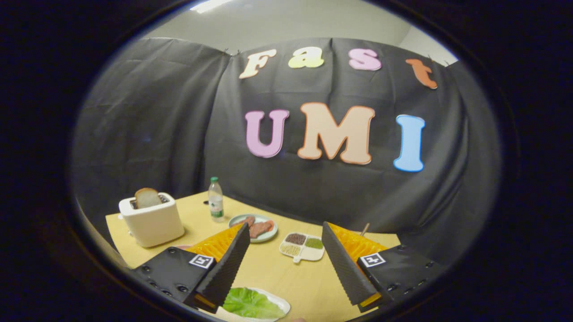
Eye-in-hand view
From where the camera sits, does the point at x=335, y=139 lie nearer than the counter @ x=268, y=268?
No.
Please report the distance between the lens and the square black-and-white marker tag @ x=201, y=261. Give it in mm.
55 millimeters.
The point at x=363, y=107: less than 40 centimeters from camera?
No.
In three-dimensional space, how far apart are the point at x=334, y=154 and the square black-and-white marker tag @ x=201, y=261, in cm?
60.4 centimeters.
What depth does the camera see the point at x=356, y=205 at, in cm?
59.4 centimeters.
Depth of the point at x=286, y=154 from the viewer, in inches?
28.1 inches.
